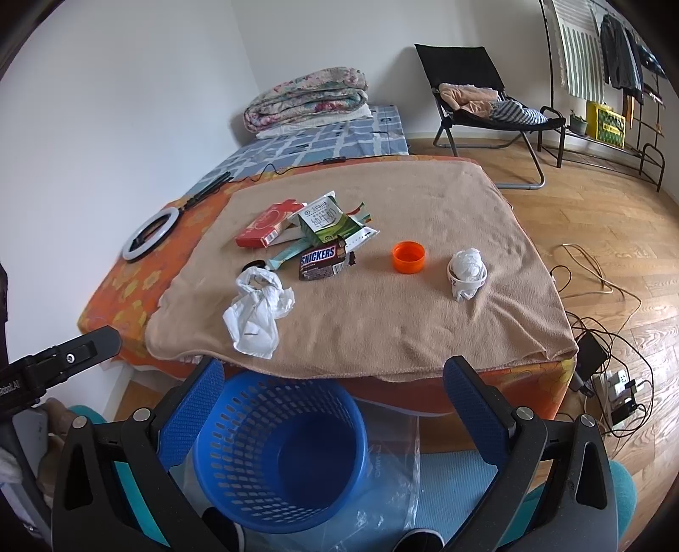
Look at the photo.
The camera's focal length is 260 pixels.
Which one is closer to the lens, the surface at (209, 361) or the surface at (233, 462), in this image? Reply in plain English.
The nearer one is the surface at (209, 361).
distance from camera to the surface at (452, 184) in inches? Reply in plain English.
Somewhere near 19.2 inches.
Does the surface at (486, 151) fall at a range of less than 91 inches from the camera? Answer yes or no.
yes
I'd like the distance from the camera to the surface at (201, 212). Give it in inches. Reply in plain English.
Around 27.5 inches.
